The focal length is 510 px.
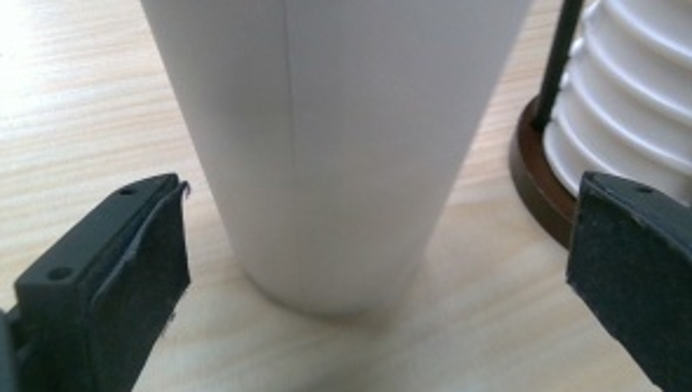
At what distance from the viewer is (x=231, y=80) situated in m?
0.087

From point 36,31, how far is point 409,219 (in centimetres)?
23.7

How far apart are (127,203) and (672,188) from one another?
139mm

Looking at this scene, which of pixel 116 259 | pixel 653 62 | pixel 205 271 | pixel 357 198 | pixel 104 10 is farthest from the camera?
pixel 104 10

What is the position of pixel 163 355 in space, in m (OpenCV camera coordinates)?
(-0.051, 0.044, 0.141)

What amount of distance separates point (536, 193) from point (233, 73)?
0.127 m

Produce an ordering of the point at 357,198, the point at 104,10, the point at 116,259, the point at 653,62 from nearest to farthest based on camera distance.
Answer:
the point at 116,259 < the point at 357,198 < the point at 653,62 < the point at 104,10

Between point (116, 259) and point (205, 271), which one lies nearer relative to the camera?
point (116, 259)

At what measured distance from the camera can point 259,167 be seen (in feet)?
0.338

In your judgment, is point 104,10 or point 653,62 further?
point 104,10

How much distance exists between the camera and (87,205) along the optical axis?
0.575ft

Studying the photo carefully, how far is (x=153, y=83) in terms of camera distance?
227mm

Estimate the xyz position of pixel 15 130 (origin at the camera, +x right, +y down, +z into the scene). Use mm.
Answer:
(-135, -27, 200)

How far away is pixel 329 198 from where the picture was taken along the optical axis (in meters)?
0.107

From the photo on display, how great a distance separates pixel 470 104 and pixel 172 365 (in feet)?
0.340

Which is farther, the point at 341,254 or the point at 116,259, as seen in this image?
the point at 341,254

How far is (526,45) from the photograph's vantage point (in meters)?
0.269

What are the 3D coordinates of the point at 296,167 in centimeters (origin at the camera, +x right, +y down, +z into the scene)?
(-1.0, -0.6, 10.0)

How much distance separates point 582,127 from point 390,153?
90 millimetres

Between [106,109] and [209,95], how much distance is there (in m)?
0.143

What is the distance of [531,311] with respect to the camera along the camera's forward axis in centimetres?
15.8

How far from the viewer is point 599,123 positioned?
15.1 centimetres

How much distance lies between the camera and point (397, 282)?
0.155 m
